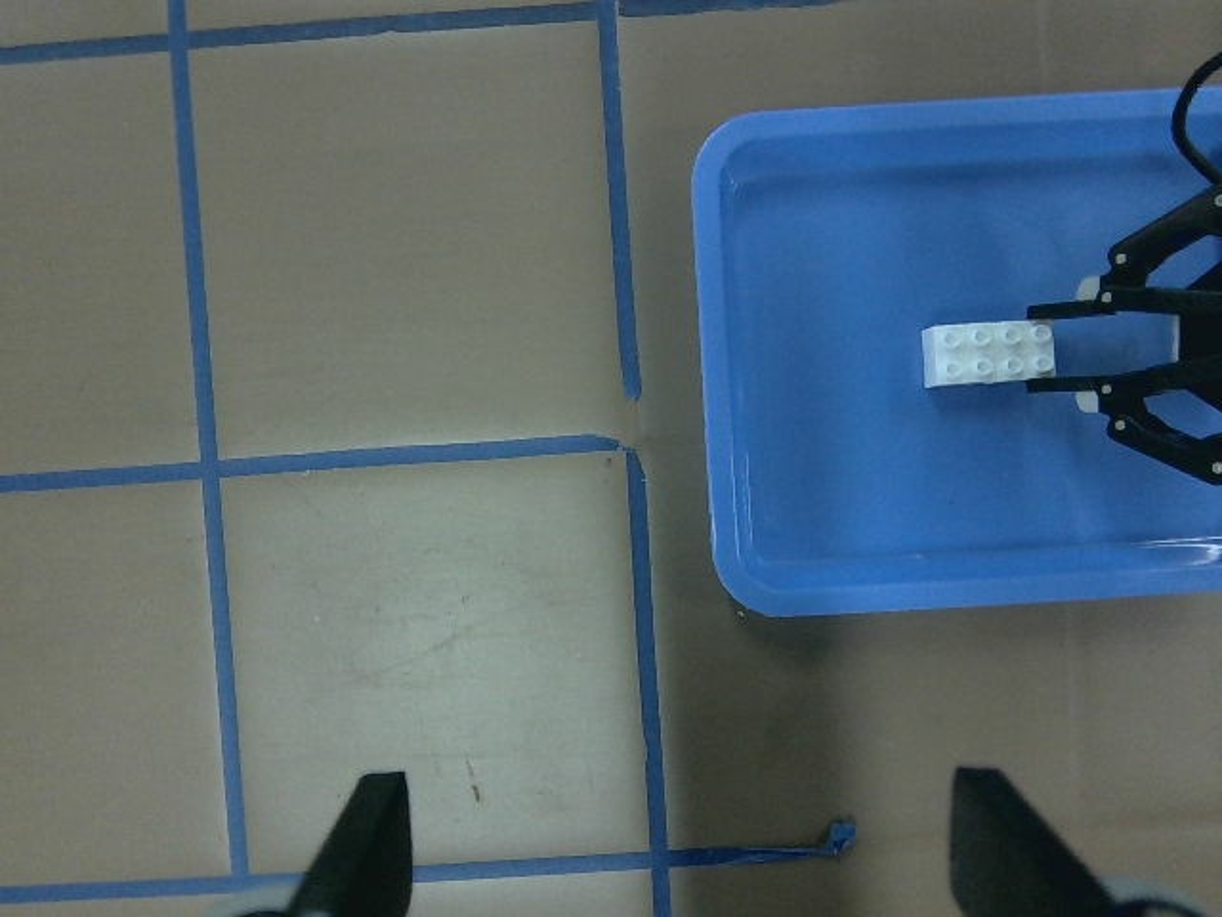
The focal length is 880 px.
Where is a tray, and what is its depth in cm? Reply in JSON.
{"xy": [917, 583], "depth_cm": 47.0}
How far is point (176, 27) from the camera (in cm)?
50.3
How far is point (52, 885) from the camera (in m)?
0.514
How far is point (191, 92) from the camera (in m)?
0.503
